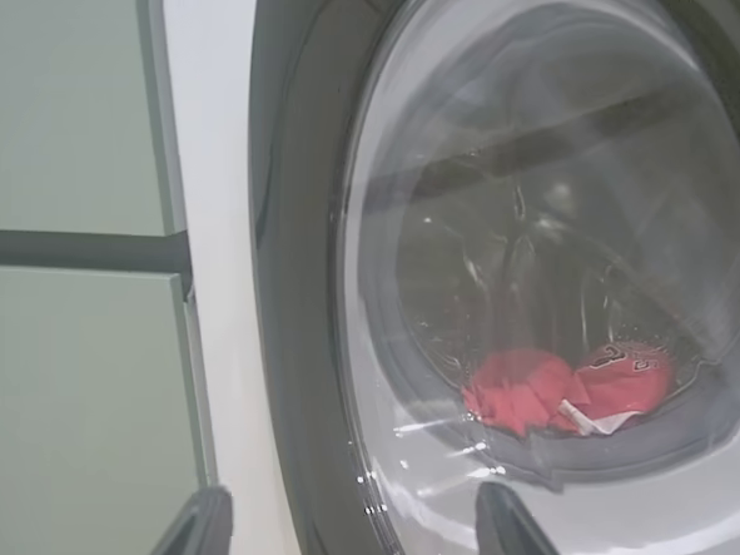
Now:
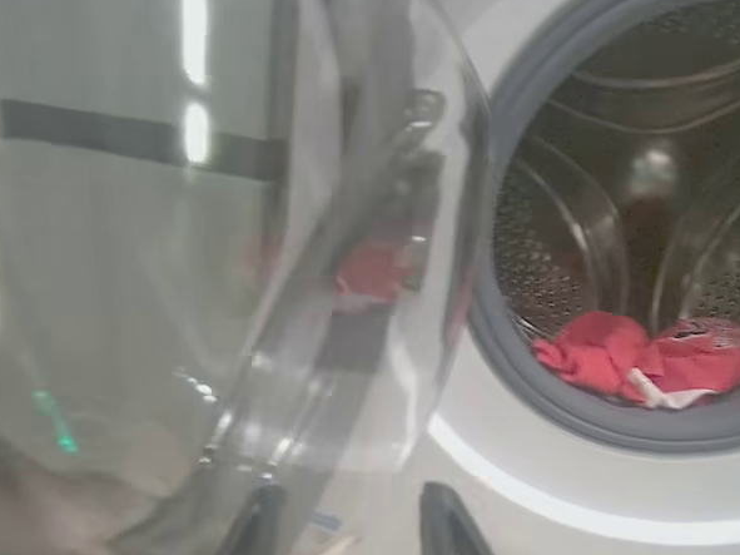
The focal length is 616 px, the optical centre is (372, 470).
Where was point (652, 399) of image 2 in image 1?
[584, 427]
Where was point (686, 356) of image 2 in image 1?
[609, 381]
